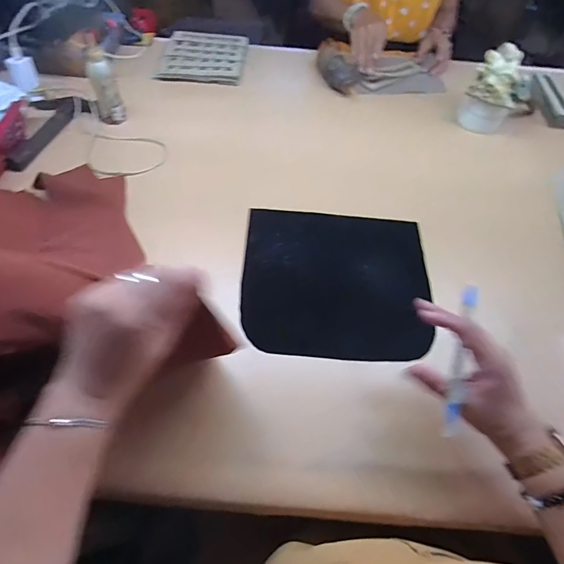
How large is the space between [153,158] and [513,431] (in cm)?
64.0

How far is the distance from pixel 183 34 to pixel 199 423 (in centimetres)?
83.9

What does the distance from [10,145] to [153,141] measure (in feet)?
0.729

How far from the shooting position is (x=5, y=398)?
36.9cm

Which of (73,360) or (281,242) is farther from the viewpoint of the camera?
(281,242)

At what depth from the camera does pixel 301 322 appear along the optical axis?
55.7 cm

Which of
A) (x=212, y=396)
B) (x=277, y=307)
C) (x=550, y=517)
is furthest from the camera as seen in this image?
(x=277, y=307)

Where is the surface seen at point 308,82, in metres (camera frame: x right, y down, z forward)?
(0.055, -0.416, 0.805)

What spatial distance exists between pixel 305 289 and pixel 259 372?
15.5 centimetres

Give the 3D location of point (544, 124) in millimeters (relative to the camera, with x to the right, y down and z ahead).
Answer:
(542, -324, 798)

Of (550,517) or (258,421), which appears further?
(258,421)

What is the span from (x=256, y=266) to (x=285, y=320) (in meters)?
0.090

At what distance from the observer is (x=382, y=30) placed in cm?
77.1

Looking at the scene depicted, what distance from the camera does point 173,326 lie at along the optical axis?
0.296 meters

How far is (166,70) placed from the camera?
2.582ft

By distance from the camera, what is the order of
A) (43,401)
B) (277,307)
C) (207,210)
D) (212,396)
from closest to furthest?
(43,401), (212,396), (277,307), (207,210)

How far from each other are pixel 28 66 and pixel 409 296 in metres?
0.770

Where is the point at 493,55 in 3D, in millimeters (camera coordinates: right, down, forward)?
(370, -397, 678)

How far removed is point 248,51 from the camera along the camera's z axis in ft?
2.737

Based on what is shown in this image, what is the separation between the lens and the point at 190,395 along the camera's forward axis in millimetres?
449

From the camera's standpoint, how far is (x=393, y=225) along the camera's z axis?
23.82 inches

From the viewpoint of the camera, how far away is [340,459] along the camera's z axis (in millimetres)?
439
